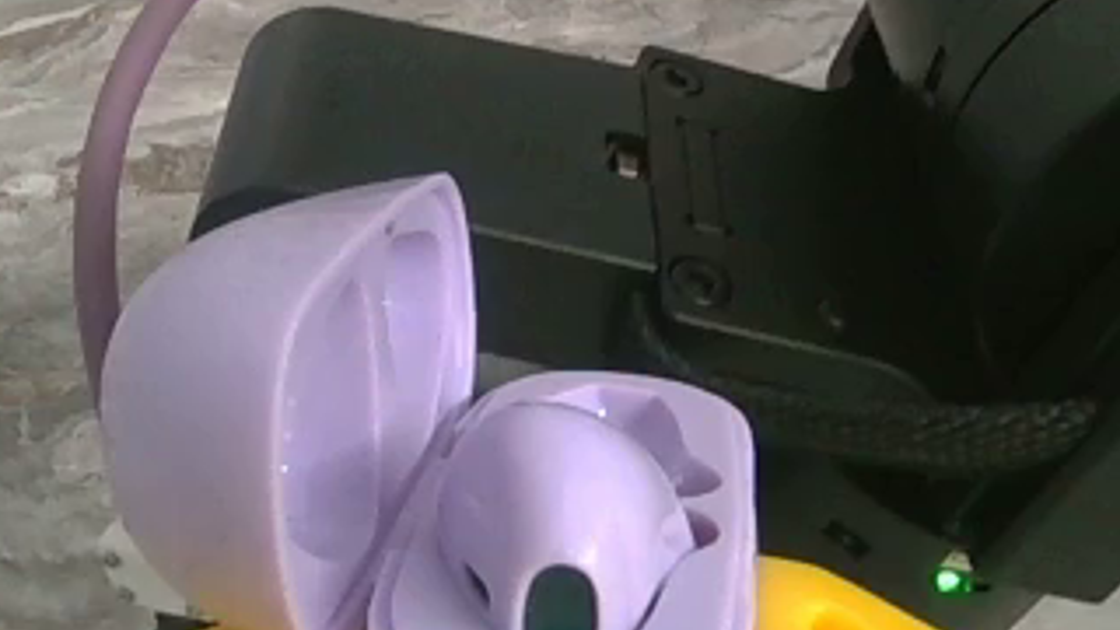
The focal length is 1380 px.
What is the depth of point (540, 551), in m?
0.067
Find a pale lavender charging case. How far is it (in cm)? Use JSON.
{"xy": [292, 421], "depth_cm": 6.9}
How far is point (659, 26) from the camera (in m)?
0.629
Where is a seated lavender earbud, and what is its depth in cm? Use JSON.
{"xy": [565, 530], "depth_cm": 6.8}
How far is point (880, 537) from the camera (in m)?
0.165
